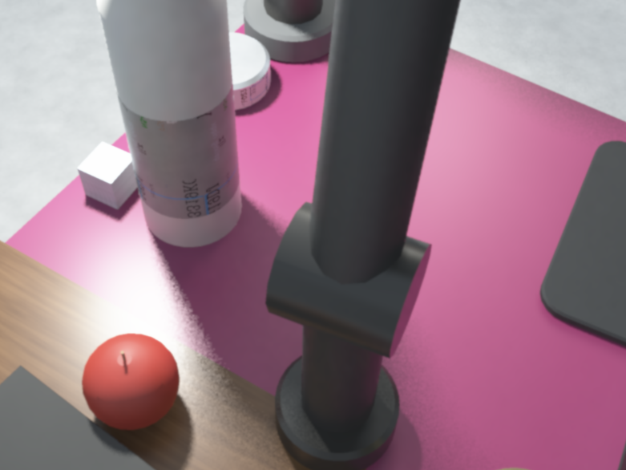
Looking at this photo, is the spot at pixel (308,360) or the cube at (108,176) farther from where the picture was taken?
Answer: The cube at (108,176).
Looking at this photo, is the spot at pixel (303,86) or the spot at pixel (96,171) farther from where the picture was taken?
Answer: The spot at pixel (303,86).
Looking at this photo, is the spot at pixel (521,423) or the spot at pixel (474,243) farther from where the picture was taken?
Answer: The spot at pixel (474,243).
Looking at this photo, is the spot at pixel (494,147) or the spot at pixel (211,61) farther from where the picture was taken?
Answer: The spot at pixel (494,147).
